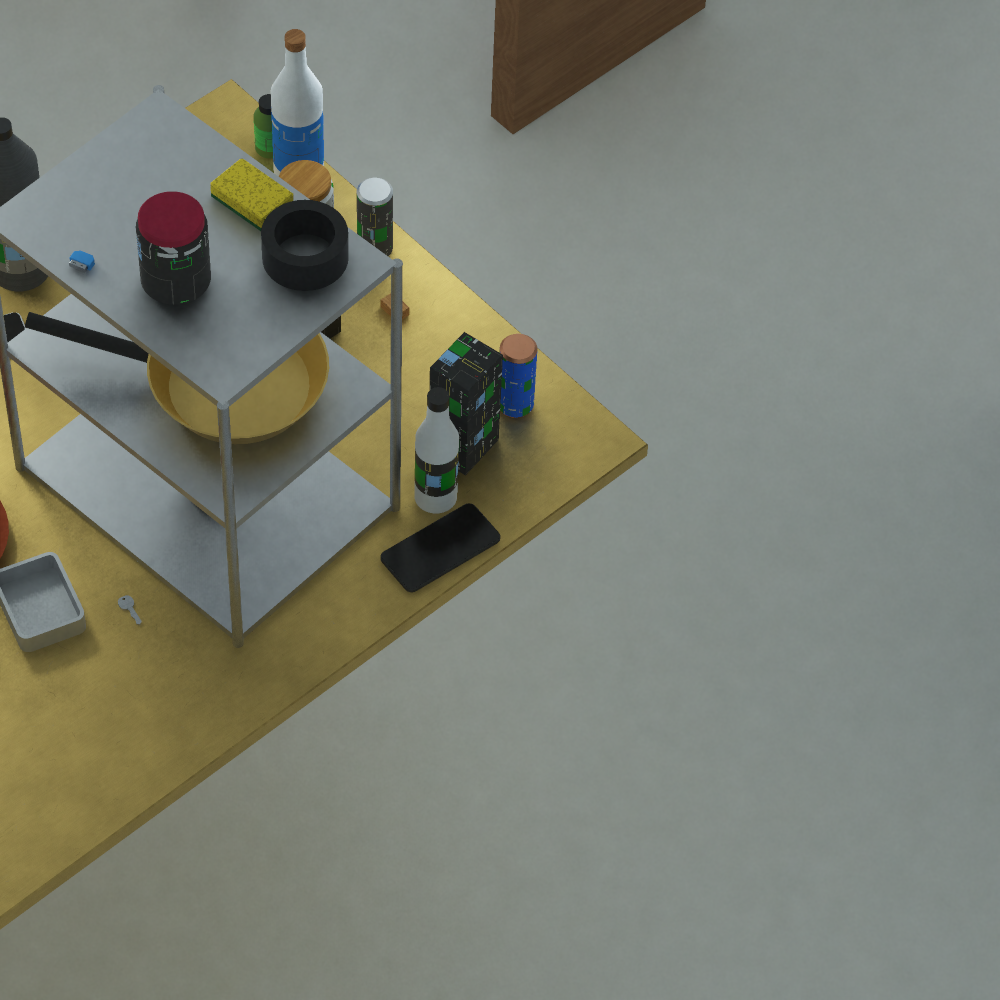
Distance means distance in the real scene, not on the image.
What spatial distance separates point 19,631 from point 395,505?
21.72 inches

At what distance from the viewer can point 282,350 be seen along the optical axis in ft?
13.193

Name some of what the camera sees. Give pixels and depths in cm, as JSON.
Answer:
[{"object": "bottle", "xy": [296, 108], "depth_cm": 471.8}]

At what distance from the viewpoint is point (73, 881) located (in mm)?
5198

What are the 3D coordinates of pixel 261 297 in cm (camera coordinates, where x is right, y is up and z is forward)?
(-29.9, 25.4, 406.9)

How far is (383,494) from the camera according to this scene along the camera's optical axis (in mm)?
4539

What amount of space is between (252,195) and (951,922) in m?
1.832

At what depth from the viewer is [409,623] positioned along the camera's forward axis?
14.585ft

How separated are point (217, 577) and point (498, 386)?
1.541 feet

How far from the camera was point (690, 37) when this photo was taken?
6.316 meters

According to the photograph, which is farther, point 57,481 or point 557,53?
point 557,53

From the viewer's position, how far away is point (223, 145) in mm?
4214

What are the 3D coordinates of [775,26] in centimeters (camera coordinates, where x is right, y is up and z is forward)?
(53.7, 92.4, 634.0)

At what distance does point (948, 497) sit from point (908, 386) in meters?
0.249

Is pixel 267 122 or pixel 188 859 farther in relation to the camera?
pixel 188 859

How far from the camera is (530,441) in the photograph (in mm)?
4617

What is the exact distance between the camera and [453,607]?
5526 millimetres

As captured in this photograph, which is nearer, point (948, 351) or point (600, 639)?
point (600, 639)
